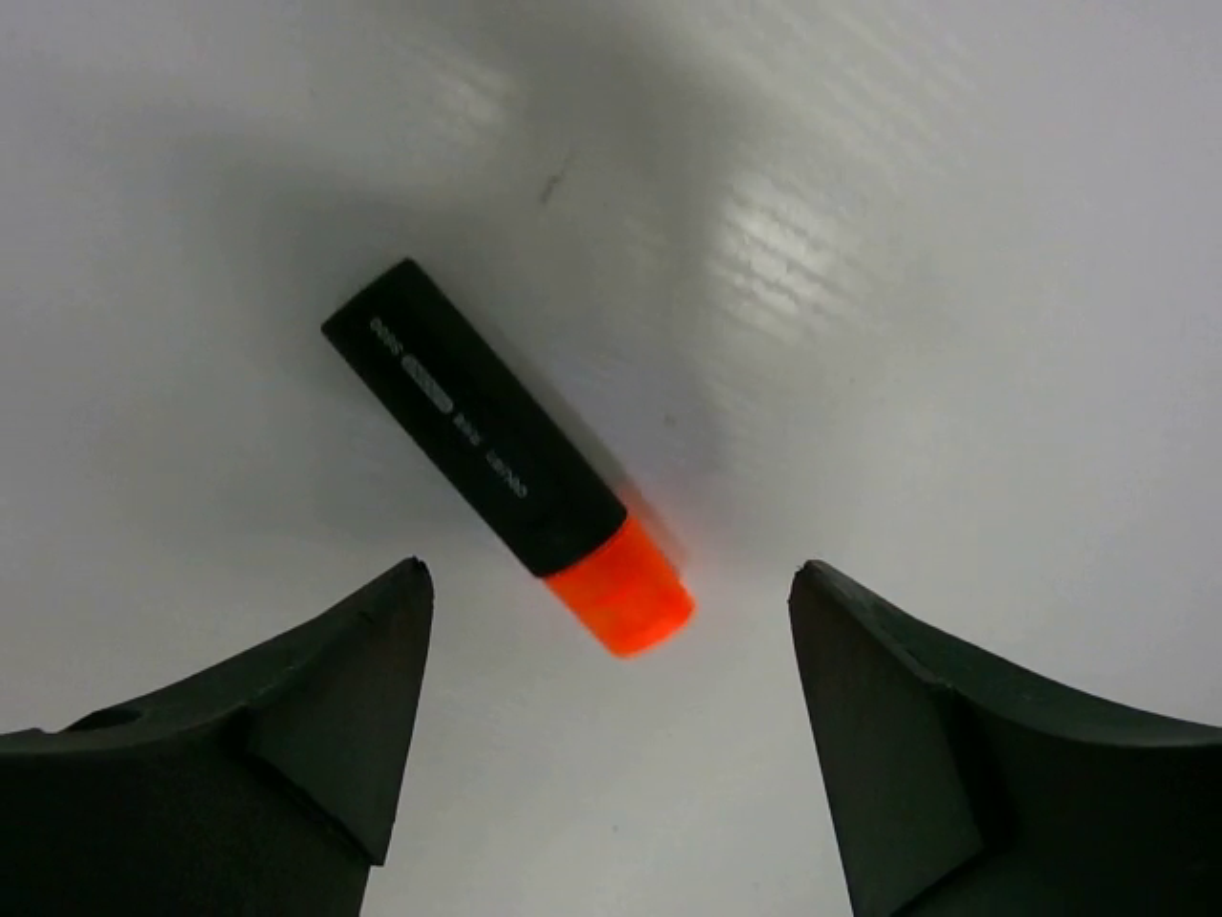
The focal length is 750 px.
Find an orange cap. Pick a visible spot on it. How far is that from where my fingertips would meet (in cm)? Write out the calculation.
Where the fingertips would meet: pixel (610, 577), depth ≈ 14.9 cm
Orange cap: pixel (625, 593), depth ≈ 17.4 cm
Ahead = object depth − fingertip depth = 17.4 − 14.9 = 2.5 cm
Right of the fingertips ≈ 0.3 cm
Down from the fingertips ≈ 0.7 cm
Total distance = √(ahead² + right² + down²) = √(2.5² + 0.3² + 0.7²) = 2.6 cm
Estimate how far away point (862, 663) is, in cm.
10.7
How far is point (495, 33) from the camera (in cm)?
13.2
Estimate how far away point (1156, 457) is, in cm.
18.8
